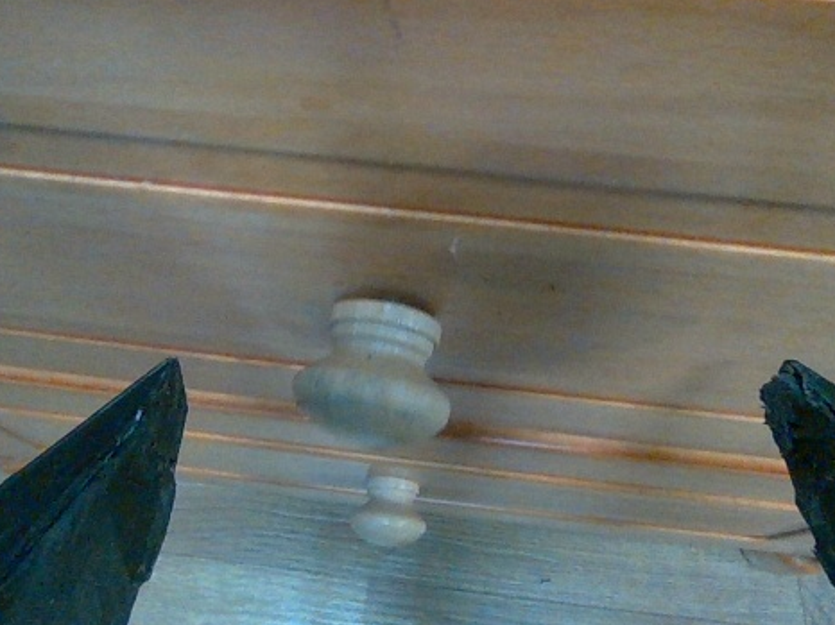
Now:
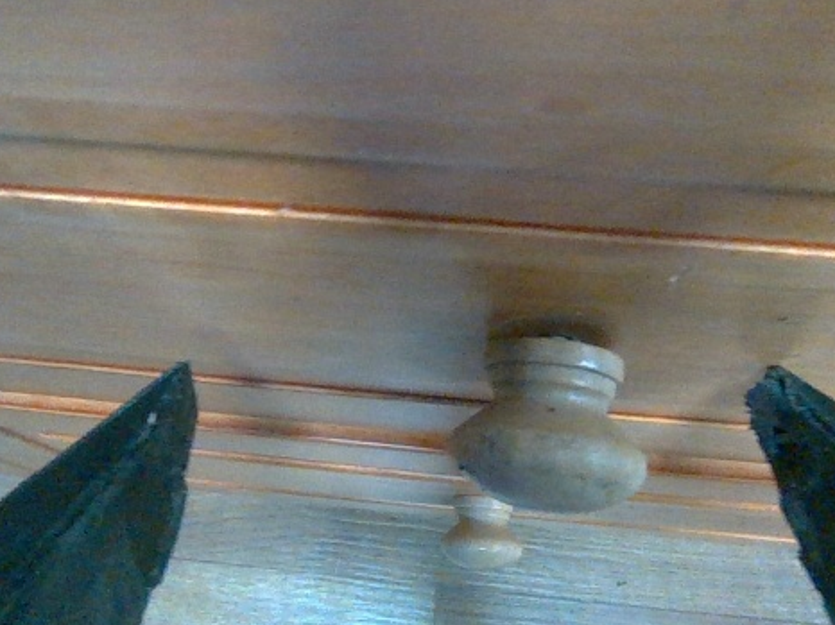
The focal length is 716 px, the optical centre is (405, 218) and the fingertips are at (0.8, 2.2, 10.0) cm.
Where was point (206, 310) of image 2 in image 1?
[98, 273]
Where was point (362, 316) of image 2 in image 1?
[228, 280]
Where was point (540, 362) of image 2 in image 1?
[364, 320]
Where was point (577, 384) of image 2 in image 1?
[394, 338]
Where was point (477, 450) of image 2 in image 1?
[308, 387]
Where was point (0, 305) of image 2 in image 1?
out of view
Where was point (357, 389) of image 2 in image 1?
[240, 355]
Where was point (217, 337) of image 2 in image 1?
[111, 300]
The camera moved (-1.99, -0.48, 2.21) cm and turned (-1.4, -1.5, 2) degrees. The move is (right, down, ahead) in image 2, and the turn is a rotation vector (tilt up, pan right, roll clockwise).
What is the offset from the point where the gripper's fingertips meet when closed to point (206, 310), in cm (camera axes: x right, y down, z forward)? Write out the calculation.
In image 1: (98, 273)
Lens distortion: small
Without the rotation = (98, 273) rotated by (1.4, 1.5, -2) degrees = (122, 265)
Parallax in x = 122 - 206 = -84 px
Pixels from centre = 122 - 405 = -283 px
Depth = (focal length * move right - pixels from centre * move ahead) / parallax = (716 * (-1.99) - (-283) * 2.21) / (-84) = (-1424.84 - (-625.43)) / (-84) = -799.41 / (-84) = 9.5 cm
Right of the camera = (x - centre x) * depth / focal length = (206 - 405) * 9.5 / 716 = -2.6 cm
Down from the camera = (y - centre y) * depth / focal length = (310 - 218) * 9.5 / 716 = 1.2 cm
Offset = (right, down, depth) - fingertips = (-2.6, 1.2, 9.5) - (0.8, 2.2, 10.0) = (-3.4, -1.0, -0.5) cm
Would the fingertips close on that exact spot? maybe
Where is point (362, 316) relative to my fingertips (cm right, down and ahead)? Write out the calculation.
In image 1: (228, 280)
Lens distortion: small
Without the rotation = (228, 280) rotated by (1.4, 1.5, -2) degrees = (250, 268)
Parallax in x = 250 - 362 = -112 px
Pixels from centre = 250 - 405 = -155 px
Depth = (focal length * move right - pixels from centre * move ahead) / parallax = (716 * (-1.99) - (-155) * 2.21) / (-112) = (-1424.84 - (-342.55)) / (-112) = -1082.29 / (-112) = 9.7 cm
Right of the camera = (x - centre x) * depth / focal length = (362 - 405) * 9.7 / 716 = -0.6 cm
Down from the camera = (y - centre y) * depth / focal length = (316 - 218) * 9.7 / 716 = 1.3 cm
Offset = (right, down, depth) - fingertips = (-0.6, 1.3, 9.7) - (0.8, 2.2, 10.0) = (-1.4, -0.9, -0.3) cm
Would the fingertips close on that exact spot? yes
